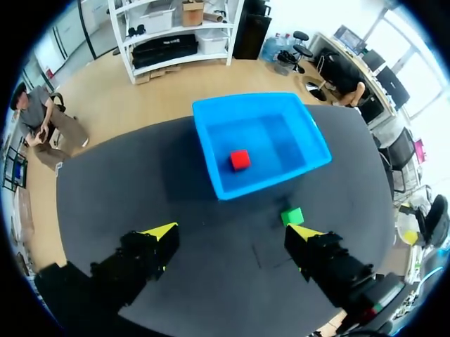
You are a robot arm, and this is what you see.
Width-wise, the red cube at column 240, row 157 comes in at 30 millimetres.
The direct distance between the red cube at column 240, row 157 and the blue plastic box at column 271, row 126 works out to 130 millimetres.
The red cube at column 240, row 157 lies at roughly 249 millimetres from the camera.
